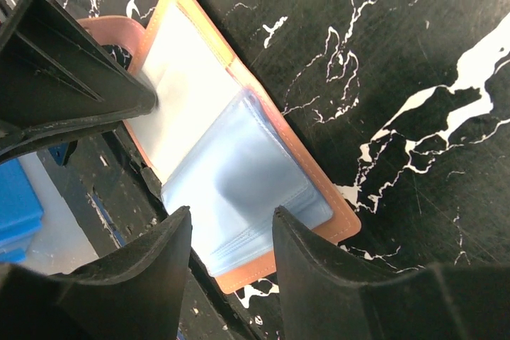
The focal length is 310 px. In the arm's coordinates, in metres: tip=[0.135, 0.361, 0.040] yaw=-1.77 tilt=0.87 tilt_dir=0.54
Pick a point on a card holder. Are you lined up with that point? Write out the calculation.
Card holder: at (237, 177)
Going straight down, the gripper lands at: (252, 201)
Error right in the picture ≈ -0.009 m
Error up in the picture ≈ 0.013 m
Picture right, in the arm's axes = (cos(yaw), sin(yaw)) = (cos(-1.77), sin(-1.77)) = (-0.198, -0.980)
Picture up, in the arm's axes = (-sin(yaw), cos(yaw)) = (0.980, -0.198)
Move = error right · picture right + error up · picture up = -0.009 · (-0.198, -0.980) + 0.013 · (0.980, -0.198) = (0.015, 0.006) m
Goal = tip + move = (0.135, 0.361) + (0.015, 0.006) = (0.150, 0.367) m
Length of the move = √(0.015² + 0.006²) = 0.016 m
Lined up (within 0.02 m)? 0.016 < 0.02, so yes
